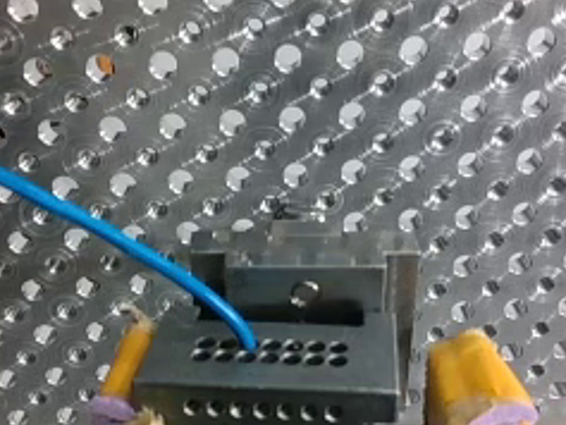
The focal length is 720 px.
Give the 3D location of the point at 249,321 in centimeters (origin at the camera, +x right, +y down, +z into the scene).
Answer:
(-0.6, 1.9, 12.5)

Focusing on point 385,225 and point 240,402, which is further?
point 385,225

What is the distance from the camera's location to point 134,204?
254mm

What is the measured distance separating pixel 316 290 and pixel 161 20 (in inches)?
5.34

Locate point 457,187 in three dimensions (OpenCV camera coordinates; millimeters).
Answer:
(61, -9, 250)

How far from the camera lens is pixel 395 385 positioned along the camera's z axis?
0.108 m

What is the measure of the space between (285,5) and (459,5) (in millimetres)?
54

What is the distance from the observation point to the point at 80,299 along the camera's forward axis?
0.271 meters

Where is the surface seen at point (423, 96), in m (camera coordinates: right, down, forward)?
(0.046, -0.038, 0.237)

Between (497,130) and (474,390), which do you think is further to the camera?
(497,130)

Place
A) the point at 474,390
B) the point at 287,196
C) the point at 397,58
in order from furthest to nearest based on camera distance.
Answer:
the point at 287,196 → the point at 397,58 → the point at 474,390

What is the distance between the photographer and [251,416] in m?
0.112

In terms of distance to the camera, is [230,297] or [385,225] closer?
[230,297]

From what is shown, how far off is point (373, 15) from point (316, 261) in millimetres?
128

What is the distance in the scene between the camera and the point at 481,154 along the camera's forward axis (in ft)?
0.803

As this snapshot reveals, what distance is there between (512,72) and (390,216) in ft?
0.205

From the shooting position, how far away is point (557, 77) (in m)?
0.234

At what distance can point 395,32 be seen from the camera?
22.8 centimetres

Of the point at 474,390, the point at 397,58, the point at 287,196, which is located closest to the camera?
the point at 474,390

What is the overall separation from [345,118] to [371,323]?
0.130 metres

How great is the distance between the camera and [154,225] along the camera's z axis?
0.258 metres

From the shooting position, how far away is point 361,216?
256 mm

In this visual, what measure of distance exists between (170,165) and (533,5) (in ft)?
0.419
